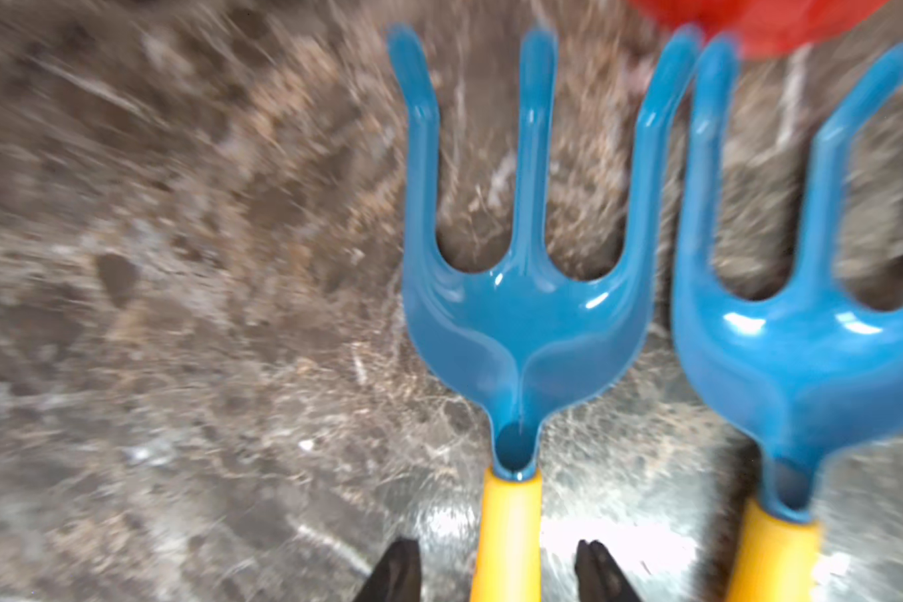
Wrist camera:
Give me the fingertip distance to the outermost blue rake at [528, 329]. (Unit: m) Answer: 0.06
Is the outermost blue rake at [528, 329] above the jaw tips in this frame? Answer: yes
